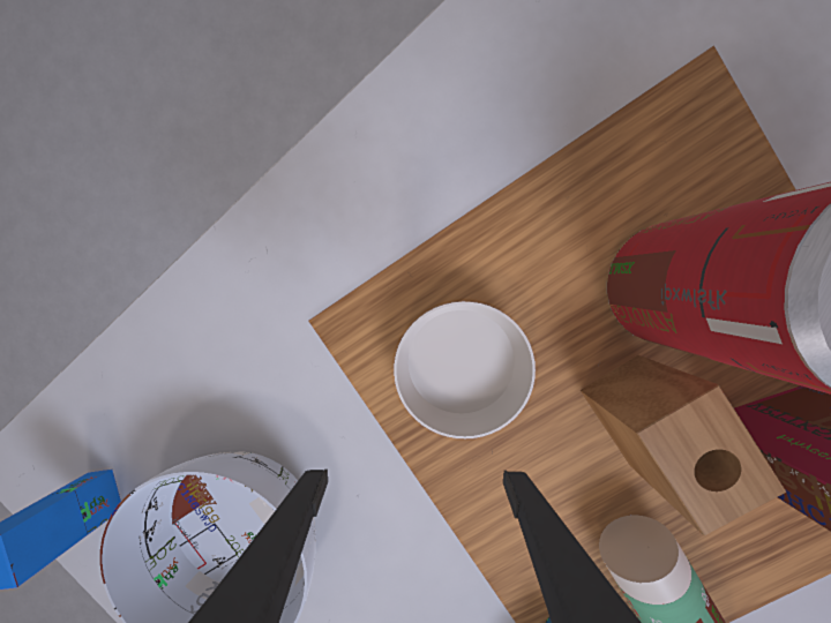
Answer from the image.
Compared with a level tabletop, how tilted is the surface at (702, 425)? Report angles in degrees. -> 0
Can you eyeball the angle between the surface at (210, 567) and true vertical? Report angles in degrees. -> 90
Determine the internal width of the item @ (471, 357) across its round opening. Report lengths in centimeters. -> 7.8
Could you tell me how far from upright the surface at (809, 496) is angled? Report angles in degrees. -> 0
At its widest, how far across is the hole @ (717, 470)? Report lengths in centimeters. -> 2.1
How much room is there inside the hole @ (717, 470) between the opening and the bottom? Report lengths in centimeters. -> 1.8
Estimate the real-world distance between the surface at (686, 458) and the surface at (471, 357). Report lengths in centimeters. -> 11.4
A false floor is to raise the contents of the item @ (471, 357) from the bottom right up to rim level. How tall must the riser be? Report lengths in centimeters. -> 2.0
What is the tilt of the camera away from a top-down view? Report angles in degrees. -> 7
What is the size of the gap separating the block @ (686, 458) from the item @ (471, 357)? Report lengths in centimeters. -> 4.0
